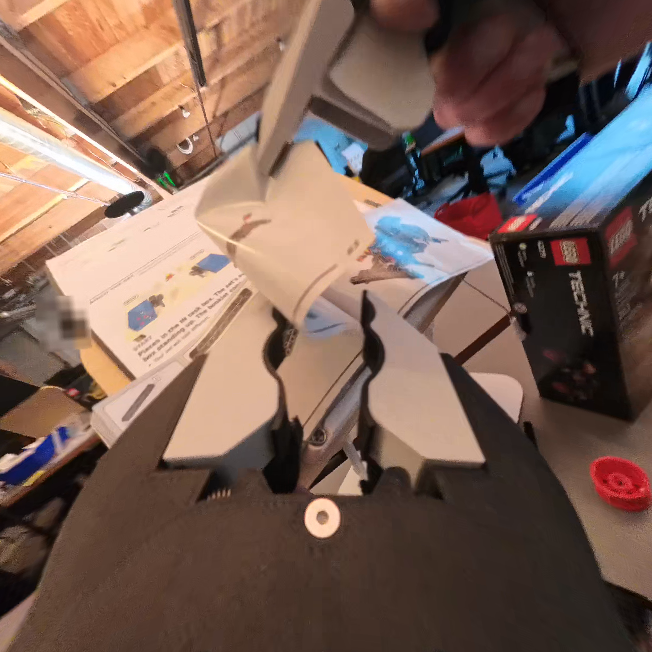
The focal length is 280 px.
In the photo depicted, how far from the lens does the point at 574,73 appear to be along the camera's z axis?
0.445 feet

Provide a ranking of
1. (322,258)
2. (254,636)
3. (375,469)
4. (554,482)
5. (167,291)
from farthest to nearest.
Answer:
(375,469), (167,291), (322,258), (554,482), (254,636)

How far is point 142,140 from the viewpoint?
4.912 m

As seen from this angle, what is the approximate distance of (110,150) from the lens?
9.486 ft

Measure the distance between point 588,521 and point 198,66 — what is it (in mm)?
5273

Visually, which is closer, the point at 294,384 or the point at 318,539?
the point at 318,539

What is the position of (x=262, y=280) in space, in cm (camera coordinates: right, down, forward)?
(-2.2, -1.6, 9.7)

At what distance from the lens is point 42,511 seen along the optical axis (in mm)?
2039

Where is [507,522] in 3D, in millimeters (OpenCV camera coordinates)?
(34, 36, 52)

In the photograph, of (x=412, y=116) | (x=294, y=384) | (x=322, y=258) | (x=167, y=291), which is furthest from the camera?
(x=167, y=291)

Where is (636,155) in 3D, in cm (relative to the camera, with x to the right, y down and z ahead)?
(22.3, -12.3, 20.1)

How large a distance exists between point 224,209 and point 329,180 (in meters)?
0.044

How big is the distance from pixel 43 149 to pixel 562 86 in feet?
13.170

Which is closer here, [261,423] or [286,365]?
[261,423]

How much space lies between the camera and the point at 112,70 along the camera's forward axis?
125.72 inches

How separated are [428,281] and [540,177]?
44.7 centimetres

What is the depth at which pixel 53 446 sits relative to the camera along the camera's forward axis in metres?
1.576

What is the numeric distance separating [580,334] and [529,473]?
0.228 meters

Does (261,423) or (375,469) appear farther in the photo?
(375,469)

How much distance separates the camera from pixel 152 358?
225 millimetres

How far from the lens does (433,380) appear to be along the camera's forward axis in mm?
83

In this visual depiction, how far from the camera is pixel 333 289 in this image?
22.2cm

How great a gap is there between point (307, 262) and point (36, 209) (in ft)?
20.583
